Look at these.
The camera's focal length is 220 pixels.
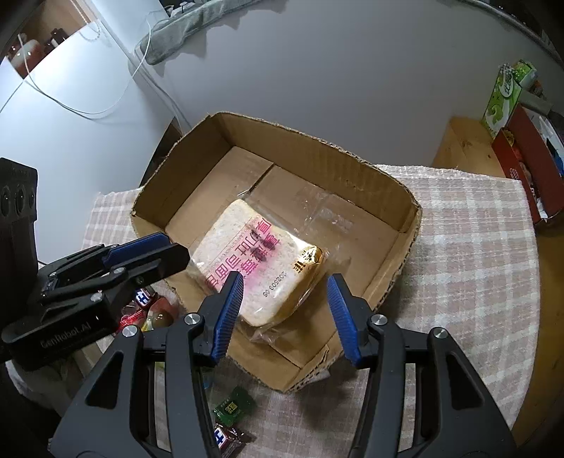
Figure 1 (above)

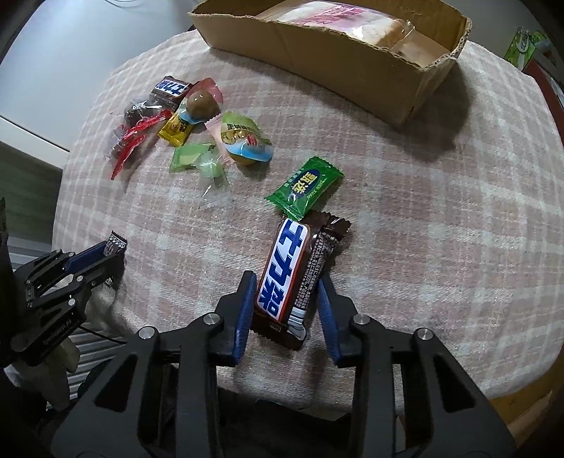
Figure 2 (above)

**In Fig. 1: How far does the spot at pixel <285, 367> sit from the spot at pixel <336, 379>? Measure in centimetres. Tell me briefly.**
Just about 4.9 cm.

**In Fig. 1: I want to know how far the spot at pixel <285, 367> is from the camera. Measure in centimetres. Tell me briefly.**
14.7 cm.

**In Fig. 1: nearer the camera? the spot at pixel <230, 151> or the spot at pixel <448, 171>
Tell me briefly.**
The spot at pixel <448, 171>, I think.

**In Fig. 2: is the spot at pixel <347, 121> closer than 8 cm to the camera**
No

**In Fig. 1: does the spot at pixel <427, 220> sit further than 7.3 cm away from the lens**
Yes

